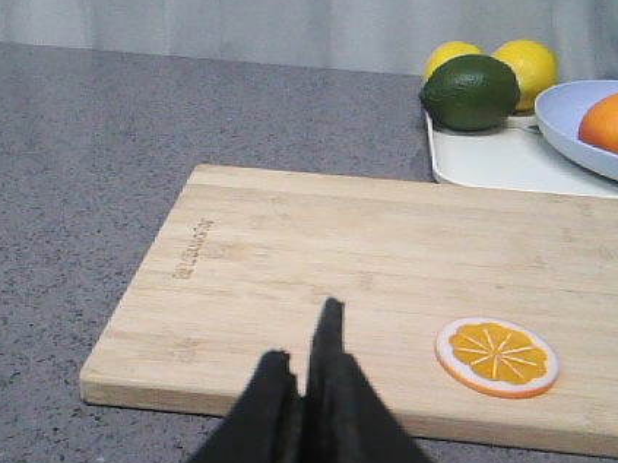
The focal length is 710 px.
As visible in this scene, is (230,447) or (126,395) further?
(126,395)

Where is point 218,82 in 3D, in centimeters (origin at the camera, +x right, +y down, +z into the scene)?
(-9.4, -15.5, 75.1)

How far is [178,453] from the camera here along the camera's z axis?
309 mm

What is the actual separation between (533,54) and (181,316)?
0.464 m

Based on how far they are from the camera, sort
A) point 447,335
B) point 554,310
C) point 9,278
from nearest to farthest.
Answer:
point 447,335, point 554,310, point 9,278

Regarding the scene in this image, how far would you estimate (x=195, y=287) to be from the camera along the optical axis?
0.391 metres

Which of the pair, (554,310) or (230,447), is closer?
(230,447)

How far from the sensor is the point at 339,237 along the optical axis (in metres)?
0.446

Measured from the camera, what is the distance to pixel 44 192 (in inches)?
20.30

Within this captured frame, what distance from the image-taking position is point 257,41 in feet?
2.644

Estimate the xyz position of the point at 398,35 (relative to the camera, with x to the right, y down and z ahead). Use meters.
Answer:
(0.098, -0.215, 0.792)

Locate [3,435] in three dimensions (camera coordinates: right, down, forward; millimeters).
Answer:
(-133, 89, 314)

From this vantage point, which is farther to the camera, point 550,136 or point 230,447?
point 550,136

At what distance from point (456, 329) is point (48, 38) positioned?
65.0cm

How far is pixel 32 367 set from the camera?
353 millimetres

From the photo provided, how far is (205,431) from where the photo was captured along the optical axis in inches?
12.65

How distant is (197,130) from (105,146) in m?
0.082

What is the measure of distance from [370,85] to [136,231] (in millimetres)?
378

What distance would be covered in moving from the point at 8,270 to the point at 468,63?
0.411 m

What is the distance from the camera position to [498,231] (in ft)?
1.513

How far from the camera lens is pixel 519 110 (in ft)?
2.285

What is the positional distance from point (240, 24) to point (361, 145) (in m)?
0.265

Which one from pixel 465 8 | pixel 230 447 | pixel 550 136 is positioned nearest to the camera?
pixel 230 447
